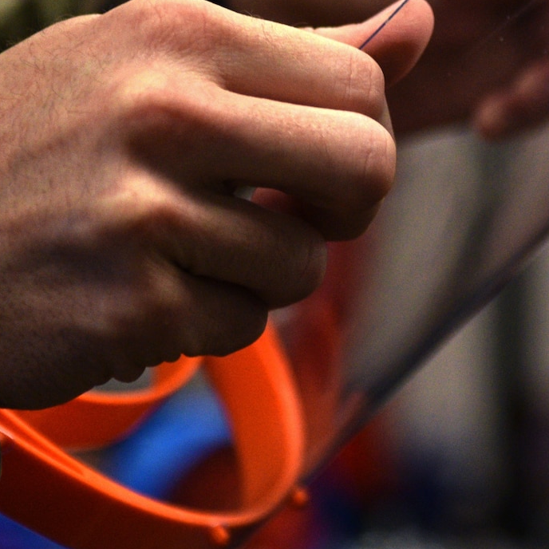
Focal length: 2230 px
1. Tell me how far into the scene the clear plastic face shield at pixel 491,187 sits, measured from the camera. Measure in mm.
625 mm.
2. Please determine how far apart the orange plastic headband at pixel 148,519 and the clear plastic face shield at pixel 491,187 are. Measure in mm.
148 mm.
